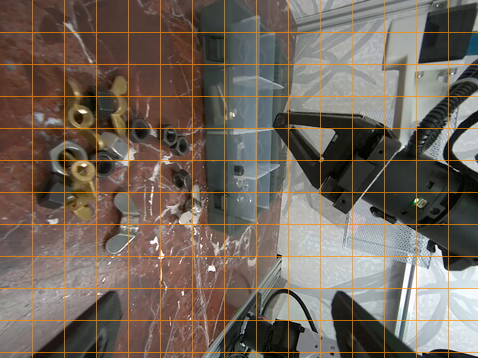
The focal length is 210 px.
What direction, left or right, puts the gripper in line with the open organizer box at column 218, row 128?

left

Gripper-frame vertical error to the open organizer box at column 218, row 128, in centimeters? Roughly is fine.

up 2 cm

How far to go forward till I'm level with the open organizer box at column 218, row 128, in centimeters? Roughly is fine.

23 cm

